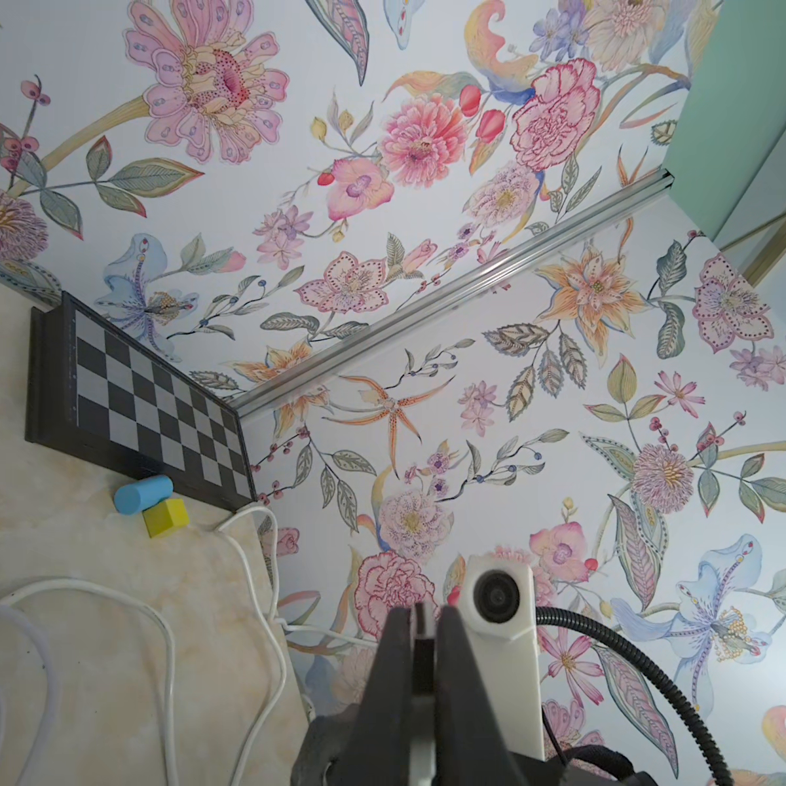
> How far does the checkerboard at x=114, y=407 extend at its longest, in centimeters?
That's around 30.4 cm.
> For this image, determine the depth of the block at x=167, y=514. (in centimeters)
Looks like 48.2 cm.
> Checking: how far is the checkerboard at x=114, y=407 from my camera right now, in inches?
Estimated at 18.2 in.
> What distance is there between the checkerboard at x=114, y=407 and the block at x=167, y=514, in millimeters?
I'd say 120 mm.
